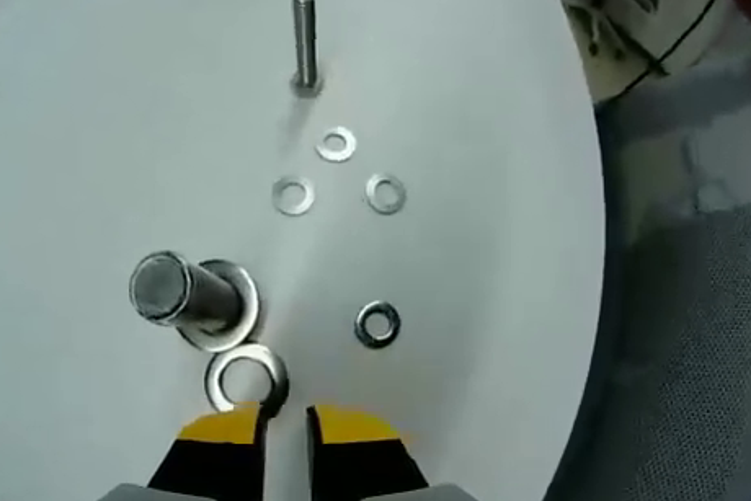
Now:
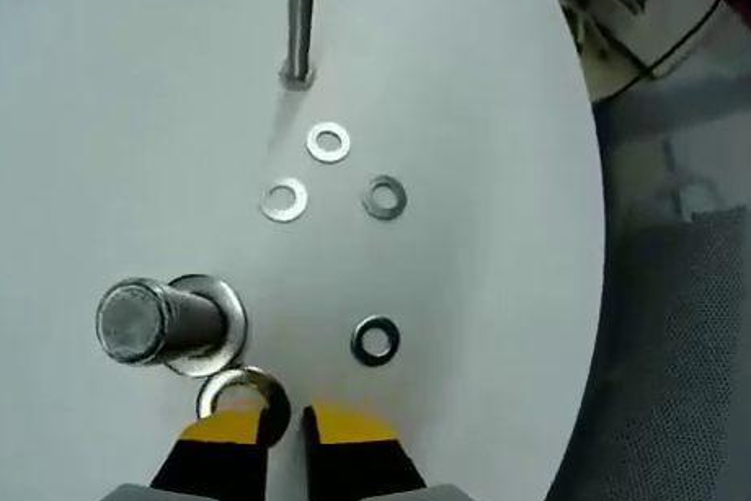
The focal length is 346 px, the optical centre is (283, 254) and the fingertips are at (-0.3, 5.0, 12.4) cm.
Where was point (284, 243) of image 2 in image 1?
[294, 234]
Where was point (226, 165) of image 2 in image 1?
[242, 165]
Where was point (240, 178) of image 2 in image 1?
[251, 177]
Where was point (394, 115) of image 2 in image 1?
[396, 118]
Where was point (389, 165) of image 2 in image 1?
[391, 164]
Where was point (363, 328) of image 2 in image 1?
[366, 313]
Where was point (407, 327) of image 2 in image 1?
[407, 313]
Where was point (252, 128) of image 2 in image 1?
[265, 132]
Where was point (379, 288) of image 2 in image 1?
[382, 277]
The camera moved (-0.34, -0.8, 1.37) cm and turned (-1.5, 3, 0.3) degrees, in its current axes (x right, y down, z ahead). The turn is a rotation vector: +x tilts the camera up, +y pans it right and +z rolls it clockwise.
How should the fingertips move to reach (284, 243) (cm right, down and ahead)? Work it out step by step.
In image 1: (294, 234)
Lens distortion: small
With the camera's turn undone = (294, 234) rotated by (1.5, -3, -0.3) degrees = (276, 225)
Disparity in y = 225 - 243 = -18 px
Pixels from centre = 225 - 254 = -29 px
Depth = (focal length * move down - pixels from centre * move ahead) / disparity = (346 * (-0.8) - (-29) * 1.37) / (-18) = (-276.8 - (-39.73)) / (-18) = -237.07 / (-18) = 13.2 cm
Right of the camera = (x - centre x) * depth / focal length = (284 - 283) * 13.2 / 346 = 0.0 cm
Down from the camera = (y - centre y) * depth / focal length = (243 - 254) * 13.2 / 346 = -0.4 cm
From the fingertips = (right, down, depth) - fingertips = (0.0, -0.4, 13.2) - (-0.3, 5.0, 12.4) = (0.3, -5.4, 0.8) cm
Between the fingers? no
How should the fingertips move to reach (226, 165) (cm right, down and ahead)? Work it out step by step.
In image 1: (242, 165)
Lens distortion: small
With the camera's turn undone = (242, 165) rotated by (1.5, -3, -0.3) degrees = (223, 155)
Disparity in y = 155 - 165 = -10 px
Pixels from centre = 155 - 254 = -99 px
Depth = (focal length * move down - pixels from centre * move ahead) / disparity = (346 * (-0.8) - (-99) * 1.37) / (-10) = (-276.8 - (-135.63)) / (-10) = -141.17 / (-10) = 14.1 cm
Right of the camera ~ -2.4 cm
Down from the camera ~ -3.8 cm
From the fingertips = (right, down, depth) - fingertips = (-2.4, -3.8, 14.1) - (-0.3, 5.0, 12.4) = (-2.1, -8.8, 1.7) cm
Between the fingers? no
